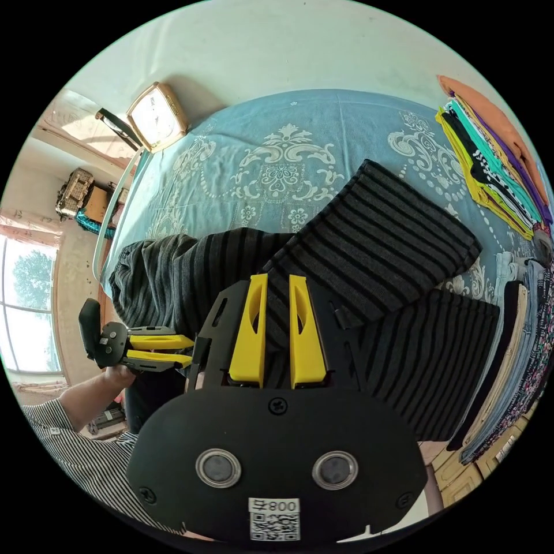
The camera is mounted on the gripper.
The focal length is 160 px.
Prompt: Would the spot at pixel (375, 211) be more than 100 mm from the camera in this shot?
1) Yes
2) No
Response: 1) Yes

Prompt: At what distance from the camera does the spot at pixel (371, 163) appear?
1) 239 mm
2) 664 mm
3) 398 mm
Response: 1) 239 mm

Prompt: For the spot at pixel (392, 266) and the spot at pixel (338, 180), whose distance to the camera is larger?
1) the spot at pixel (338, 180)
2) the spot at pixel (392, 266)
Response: 1) the spot at pixel (338, 180)

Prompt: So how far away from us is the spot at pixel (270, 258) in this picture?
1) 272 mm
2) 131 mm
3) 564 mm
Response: 1) 272 mm

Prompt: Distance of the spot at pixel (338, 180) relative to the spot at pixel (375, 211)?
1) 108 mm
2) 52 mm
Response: 1) 108 mm

